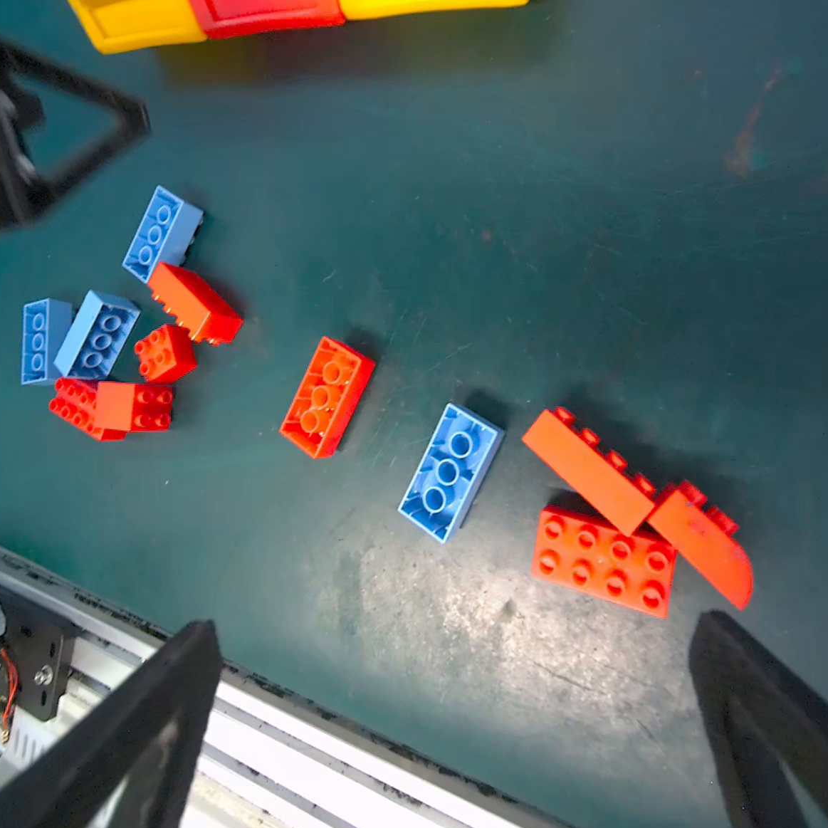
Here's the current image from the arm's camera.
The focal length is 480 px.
(1) Which direction in the camera image, right or left, would you advise sending the gripper so it ends up nearer the red lego at pixel <337, 376>?
Solution: left
(2) Suppose the blue brick at pixel <465, 441> was accidentally set down in the red lego at pixel <337, 376>'s spot. To return it, should it go left or right in this view?
Solution: right
